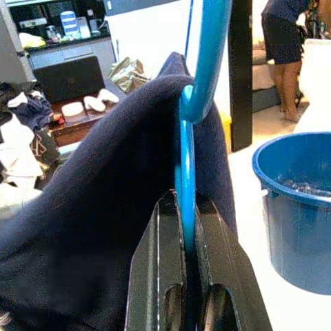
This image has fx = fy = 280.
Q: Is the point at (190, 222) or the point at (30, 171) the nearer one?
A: The point at (190, 222).
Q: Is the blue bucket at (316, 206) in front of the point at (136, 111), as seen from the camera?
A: Nope.
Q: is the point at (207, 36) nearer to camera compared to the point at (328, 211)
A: Yep.
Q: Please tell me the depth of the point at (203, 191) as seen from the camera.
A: Around 0.106 metres.
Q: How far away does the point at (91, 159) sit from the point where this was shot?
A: Around 0.092 metres.
